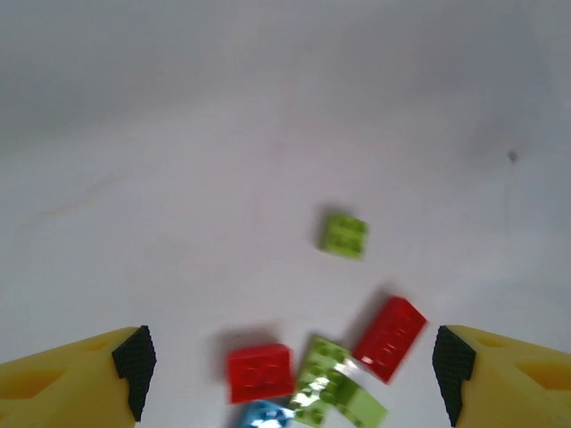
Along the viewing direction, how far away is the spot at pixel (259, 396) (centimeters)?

25 centimeters.

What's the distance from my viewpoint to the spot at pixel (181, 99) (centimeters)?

27 centimeters.

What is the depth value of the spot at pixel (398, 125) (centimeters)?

34 centimeters.

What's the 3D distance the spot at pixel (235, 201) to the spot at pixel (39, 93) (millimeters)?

155 millimeters.

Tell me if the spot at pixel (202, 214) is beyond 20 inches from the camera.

No.

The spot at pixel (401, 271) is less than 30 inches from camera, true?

Yes.

